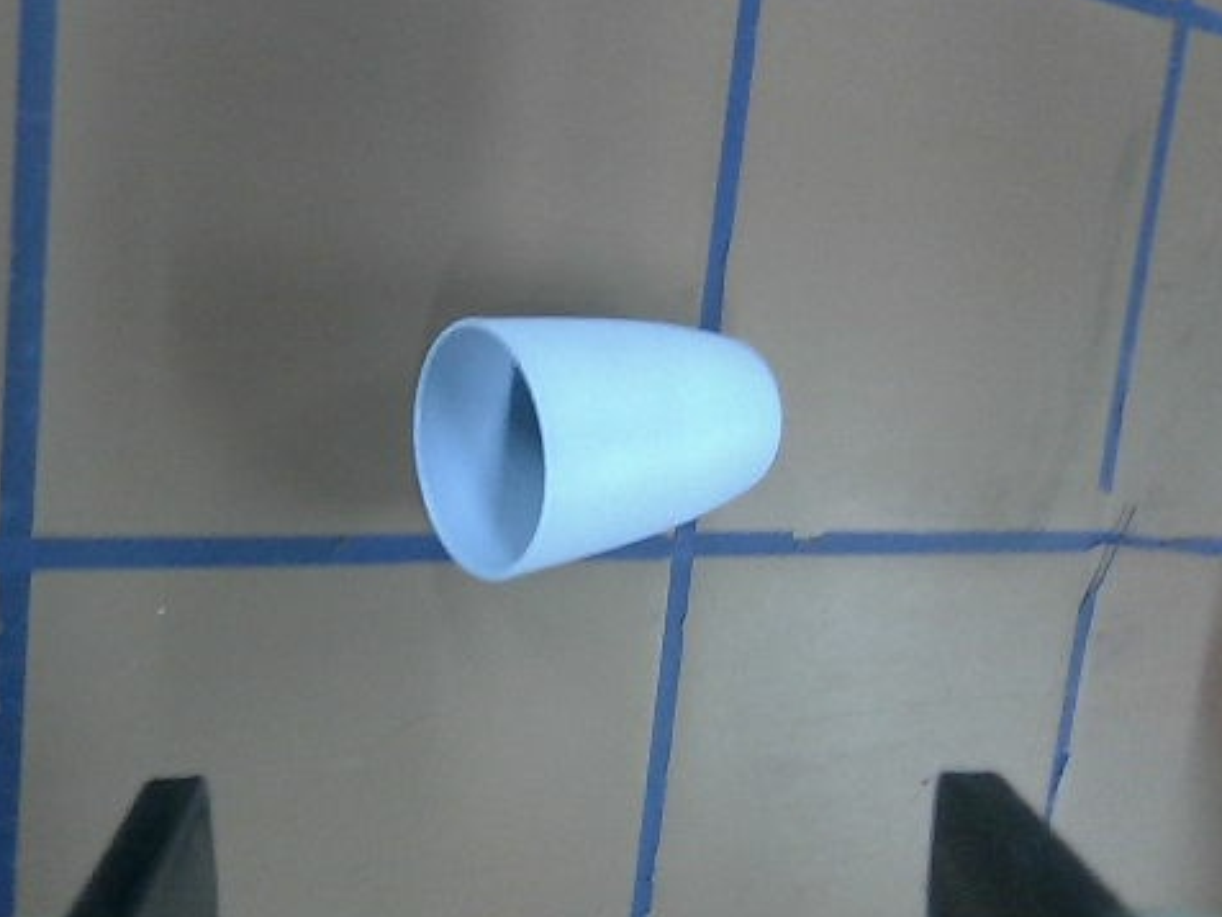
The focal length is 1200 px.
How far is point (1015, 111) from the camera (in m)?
0.50
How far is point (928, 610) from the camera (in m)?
0.52
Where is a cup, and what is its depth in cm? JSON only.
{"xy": [573, 435], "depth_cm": 33.8}
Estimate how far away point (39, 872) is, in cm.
36.4
